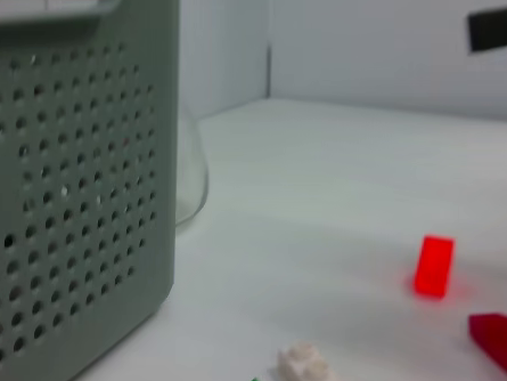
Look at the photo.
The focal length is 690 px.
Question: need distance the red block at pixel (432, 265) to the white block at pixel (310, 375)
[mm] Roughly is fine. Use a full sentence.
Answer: In the real scene, the red block at pixel (432, 265) and the white block at pixel (310, 375) are separated by 128 mm, point to point.

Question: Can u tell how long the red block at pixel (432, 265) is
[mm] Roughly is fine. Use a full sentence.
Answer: The span of the red block at pixel (432, 265) along its longest direction is 33 mm.

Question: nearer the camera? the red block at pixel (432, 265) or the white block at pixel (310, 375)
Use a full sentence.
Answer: Of the white block at pixel (310, 375) and the red block at pixel (432, 265), the one nearer the lens is the white block.

